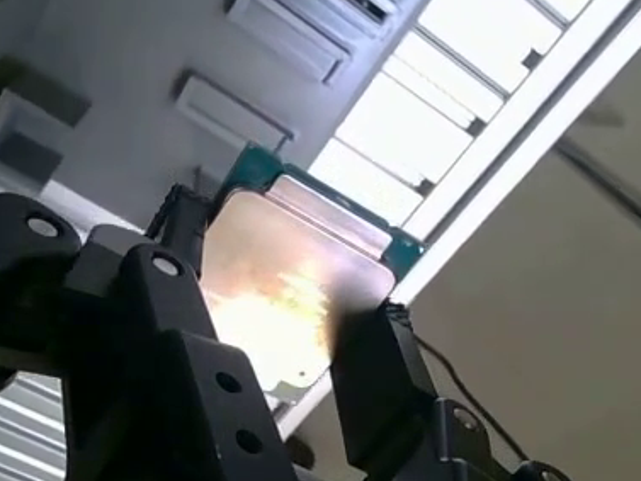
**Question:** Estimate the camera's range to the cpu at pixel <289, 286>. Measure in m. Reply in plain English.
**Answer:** Relative to the camera, the cpu at pixel <289, 286> sits at a depth of 0.144 m.

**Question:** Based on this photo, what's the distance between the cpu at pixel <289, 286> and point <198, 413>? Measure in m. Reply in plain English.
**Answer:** distance from the cpu at pixel <289, 286> to point <198, 413> is roughly 0.069 m

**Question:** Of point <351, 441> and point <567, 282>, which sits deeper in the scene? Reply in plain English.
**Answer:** Of the two, point <351, 441> and point <567, 282>, the farther is point <567, 282>.

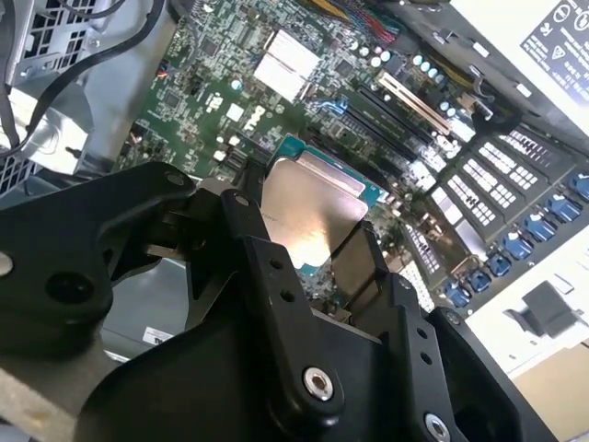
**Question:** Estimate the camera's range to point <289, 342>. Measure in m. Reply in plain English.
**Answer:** Relative to the camera, point <289, 342> sits at a depth of 0.067 m.

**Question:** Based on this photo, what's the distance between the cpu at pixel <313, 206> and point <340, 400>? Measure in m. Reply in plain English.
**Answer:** distance from the cpu at pixel <313, 206> to point <340, 400> is roughly 0.091 m

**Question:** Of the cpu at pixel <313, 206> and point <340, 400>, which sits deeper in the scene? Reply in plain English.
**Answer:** Of the two, the cpu at pixel <313, 206> and point <340, 400>, the farther is the cpu at pixel <313, 206>.

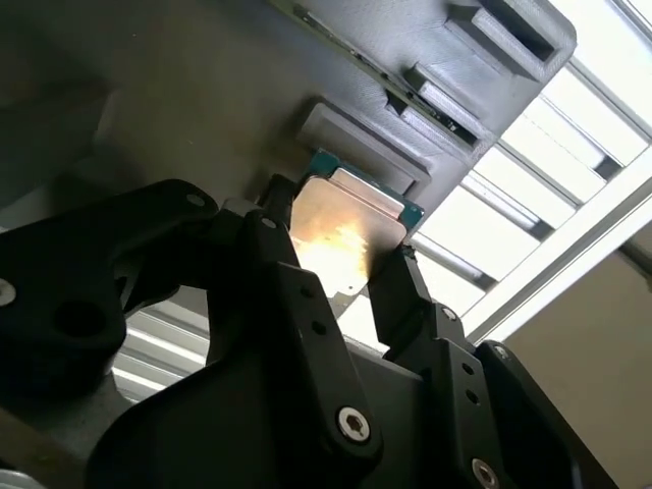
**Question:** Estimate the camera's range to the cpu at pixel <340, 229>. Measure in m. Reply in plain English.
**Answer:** Relative to the camera, the cpu at pixel <340, 229> sits at a depth of 0.145 m.

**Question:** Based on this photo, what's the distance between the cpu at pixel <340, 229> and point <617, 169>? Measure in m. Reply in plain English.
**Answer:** distance from the cpu at pixel <340, 229> to point <617, 169> is roughly 0.143 m

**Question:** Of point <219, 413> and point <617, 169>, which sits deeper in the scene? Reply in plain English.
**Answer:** Of the two, point <219, 413> and point <617, 169>, the farther is point <617, 169>.

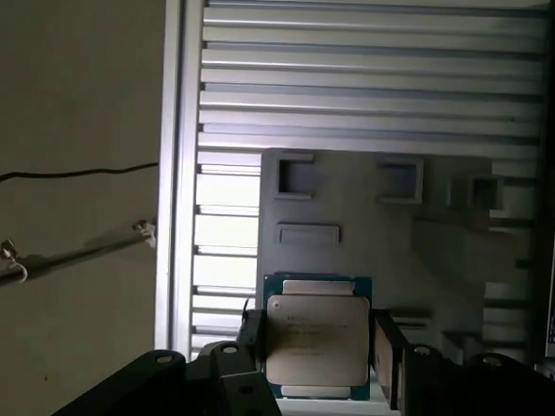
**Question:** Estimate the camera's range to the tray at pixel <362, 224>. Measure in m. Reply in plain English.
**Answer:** Relative to the camera, the tray at pixel <362, 224> sits at a depth of 0.350 m.

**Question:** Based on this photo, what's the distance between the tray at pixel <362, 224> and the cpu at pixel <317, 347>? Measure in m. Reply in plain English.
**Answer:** distance from the tray at pixel <362, 224> to the cpu at pixel <317, 347> is roughly 0.210 m

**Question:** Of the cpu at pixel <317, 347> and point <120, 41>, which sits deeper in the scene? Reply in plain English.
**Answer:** Of the two, the cpu at pixel <317, 347> and point <120, 41>, the farther is point <120, 41>.

